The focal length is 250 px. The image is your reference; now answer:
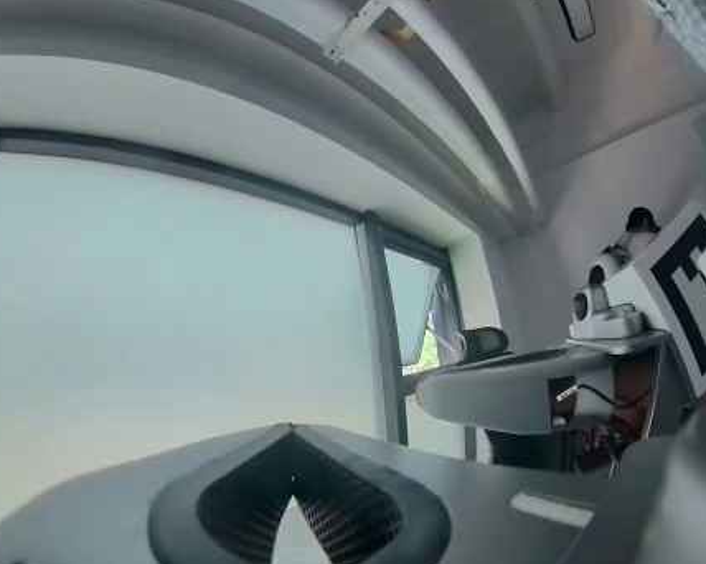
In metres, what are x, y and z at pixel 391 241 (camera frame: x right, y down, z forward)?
(0.219, -0.227, 1.425)

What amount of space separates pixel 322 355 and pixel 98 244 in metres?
0.870

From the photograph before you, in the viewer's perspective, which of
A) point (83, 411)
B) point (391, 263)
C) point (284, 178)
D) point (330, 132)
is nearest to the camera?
point (83, 411)

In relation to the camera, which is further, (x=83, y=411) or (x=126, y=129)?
(x=126, y=129)

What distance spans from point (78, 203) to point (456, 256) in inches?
82.00

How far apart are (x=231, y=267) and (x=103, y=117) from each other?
64.6 cm

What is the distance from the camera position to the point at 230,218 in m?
0.829

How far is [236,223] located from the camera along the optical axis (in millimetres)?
844

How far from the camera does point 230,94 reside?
555 millimetres

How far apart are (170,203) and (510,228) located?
2.546m

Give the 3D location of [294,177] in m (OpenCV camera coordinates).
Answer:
(-0.222, -0.428, 0.955)

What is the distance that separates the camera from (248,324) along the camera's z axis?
2.511ft

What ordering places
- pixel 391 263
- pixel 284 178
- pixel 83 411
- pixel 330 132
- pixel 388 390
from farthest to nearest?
pixel 391 263
pixel 388 390
pixel 284 178
pixel 330 132
pixel 83 411

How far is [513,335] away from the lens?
1.868 meters

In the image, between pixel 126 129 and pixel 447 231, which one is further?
pixel 447 231

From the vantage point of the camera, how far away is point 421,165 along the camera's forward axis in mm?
1323

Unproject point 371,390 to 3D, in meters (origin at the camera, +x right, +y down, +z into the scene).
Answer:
(0.100, 0.491, 1.093)

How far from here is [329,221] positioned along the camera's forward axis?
1212mm

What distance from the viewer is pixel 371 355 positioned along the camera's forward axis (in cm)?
113.5

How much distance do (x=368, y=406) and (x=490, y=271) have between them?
4.308ft

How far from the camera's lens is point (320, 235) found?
114.0 cm

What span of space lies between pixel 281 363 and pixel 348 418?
39.8 cm

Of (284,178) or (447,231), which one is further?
(447,231)
